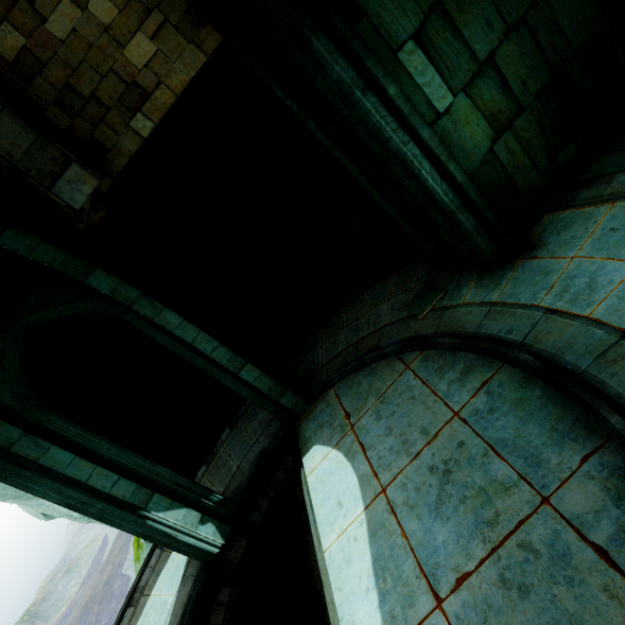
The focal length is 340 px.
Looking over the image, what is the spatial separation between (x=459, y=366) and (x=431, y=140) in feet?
11.8

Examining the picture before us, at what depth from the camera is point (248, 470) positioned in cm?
846

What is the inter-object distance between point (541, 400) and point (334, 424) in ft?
13.3

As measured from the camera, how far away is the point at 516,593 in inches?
123

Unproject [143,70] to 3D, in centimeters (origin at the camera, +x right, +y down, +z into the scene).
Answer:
(-291, -416, 606)

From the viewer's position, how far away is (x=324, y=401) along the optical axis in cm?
804

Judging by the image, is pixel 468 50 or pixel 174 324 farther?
pixel 174 324

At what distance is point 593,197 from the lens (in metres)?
5.44

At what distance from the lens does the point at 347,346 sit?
8.73m

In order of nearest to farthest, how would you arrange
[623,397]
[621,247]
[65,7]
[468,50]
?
[623,397] < [621,247] < [468,50] < [65,7]

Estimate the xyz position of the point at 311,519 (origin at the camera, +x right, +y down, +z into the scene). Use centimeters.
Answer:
(-1, 381, 614)

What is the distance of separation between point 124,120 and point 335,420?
6950mm

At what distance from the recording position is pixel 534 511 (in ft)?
11.3

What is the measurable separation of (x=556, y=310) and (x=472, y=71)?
3925 millimetres

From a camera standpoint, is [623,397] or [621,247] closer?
[623,397]

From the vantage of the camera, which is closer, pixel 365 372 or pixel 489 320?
pixel 489 320

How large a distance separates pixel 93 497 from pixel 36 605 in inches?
3089

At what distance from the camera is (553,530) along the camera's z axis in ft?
10.6

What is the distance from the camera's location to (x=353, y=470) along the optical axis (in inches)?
230

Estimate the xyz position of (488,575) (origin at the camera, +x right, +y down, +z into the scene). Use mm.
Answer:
(1824, 2730, 3394)

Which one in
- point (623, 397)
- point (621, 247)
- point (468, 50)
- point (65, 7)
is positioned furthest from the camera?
point (65, 7)

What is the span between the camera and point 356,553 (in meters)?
4.77

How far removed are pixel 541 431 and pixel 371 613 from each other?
9.94ft
